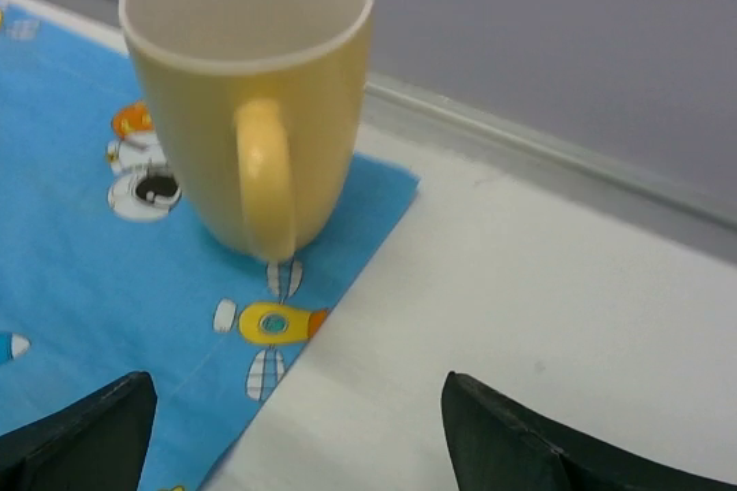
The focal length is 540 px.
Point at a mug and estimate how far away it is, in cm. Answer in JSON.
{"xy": [231, 133], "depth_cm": 16.4}
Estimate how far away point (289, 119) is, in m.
0.16
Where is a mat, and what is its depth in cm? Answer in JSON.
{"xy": [40, 297], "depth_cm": 22.7}
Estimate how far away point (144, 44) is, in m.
0.16
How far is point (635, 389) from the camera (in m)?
0.20
